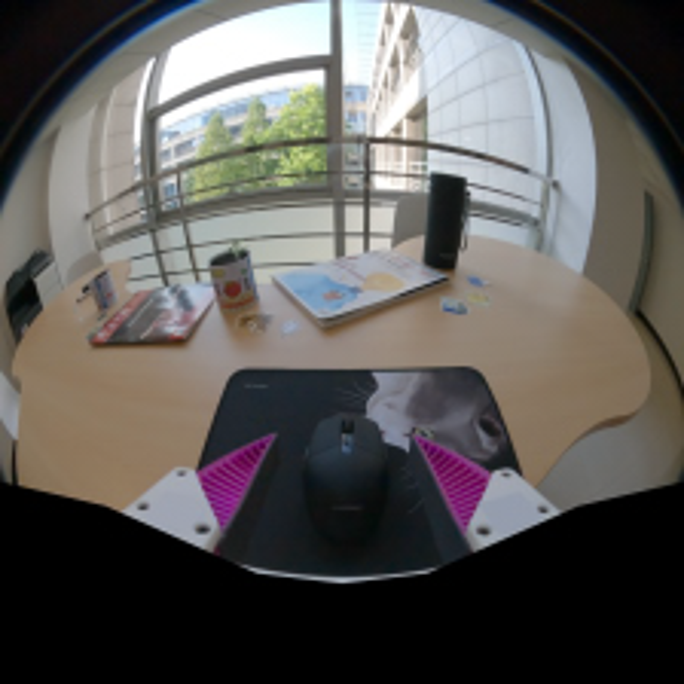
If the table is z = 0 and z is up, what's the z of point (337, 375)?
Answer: Roughly 0.000 metres.
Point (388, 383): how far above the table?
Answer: Roughly 0.000 metres.
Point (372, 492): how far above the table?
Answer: Roughly 0.036 metres.
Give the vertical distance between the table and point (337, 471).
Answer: Roughly 0.042 metres.
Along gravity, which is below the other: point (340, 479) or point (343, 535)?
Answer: Point (343, 535).
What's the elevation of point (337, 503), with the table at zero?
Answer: Roughly 0.038 metres.
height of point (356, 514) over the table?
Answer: Roughly 0.033 metres.
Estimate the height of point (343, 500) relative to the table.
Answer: Roughly 0.039 metres.
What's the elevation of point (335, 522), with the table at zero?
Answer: Roughly 0.028 metres.
